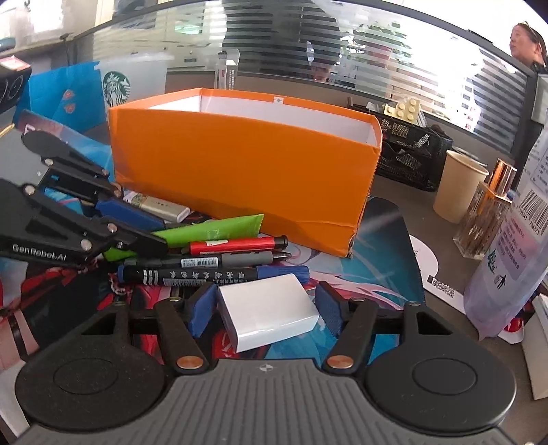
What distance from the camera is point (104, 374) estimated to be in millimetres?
45

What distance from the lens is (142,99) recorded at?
27.5 cm

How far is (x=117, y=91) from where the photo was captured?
1.166 ft

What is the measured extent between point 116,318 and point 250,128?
0.530 feet

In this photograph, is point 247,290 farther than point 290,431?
Yes

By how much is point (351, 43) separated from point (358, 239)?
16.62 inches

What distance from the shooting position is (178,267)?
0.18 meters

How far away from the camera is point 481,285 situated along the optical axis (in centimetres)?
16.3

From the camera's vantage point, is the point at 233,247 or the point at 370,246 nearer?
the point at 233,247

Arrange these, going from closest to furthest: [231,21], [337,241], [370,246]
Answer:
[337,241]
[370,246]
[231,21]

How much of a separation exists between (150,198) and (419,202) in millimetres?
377

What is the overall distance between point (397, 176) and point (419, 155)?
58 millimetres

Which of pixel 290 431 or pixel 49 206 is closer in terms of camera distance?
pixel 290 431

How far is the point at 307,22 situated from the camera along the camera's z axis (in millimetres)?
402

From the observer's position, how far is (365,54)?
1.317 feet

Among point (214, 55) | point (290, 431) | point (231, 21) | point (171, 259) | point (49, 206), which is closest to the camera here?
point (290, 431)

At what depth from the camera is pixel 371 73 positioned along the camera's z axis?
1.375ft

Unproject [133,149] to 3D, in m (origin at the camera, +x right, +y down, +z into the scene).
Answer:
(-0.143, -0.086, 0.245)

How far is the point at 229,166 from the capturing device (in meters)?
0.21

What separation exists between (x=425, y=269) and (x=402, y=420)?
228mm

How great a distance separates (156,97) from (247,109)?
0.474ft

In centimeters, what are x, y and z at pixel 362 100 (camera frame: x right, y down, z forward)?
(20.1, -25.9, 44.9)

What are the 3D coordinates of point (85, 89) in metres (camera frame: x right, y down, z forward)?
(-0.469, -0.364, 0.476)
